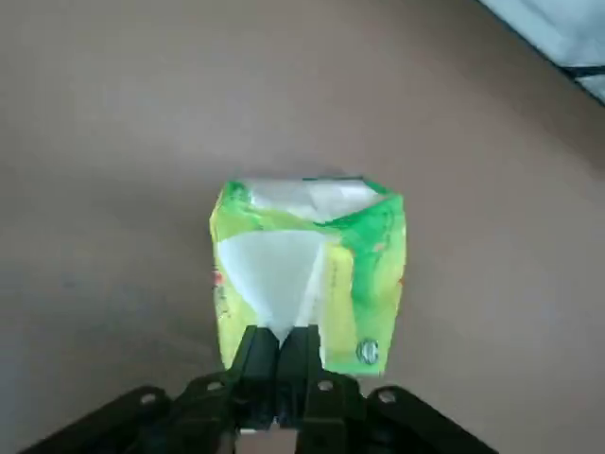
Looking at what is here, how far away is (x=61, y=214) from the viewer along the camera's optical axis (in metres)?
0.241

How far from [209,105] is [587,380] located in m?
0.385

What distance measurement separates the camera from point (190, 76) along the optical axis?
0.799 feet

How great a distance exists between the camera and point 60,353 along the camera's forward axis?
25.0cm

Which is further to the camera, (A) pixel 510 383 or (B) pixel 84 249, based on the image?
(A) pixel 510 383

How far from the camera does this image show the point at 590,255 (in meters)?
0.303

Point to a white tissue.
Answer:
(273, 274)

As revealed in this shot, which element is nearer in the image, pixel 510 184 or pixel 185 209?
pixel 185 209

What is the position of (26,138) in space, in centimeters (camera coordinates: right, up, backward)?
(-18.0, 6.0, -23.4)

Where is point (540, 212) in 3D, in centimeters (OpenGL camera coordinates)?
(18.9, 1.5, -29.2)

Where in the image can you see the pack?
(307, 270)

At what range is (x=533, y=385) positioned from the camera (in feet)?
1.015

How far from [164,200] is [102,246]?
52mm

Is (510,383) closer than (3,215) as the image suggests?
No

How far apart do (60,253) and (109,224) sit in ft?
0.122

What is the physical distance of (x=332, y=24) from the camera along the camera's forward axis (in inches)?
9.94

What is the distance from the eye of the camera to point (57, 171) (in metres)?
0.238

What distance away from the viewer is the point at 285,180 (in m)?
0.255

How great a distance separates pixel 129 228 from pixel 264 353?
16.9 centimetres
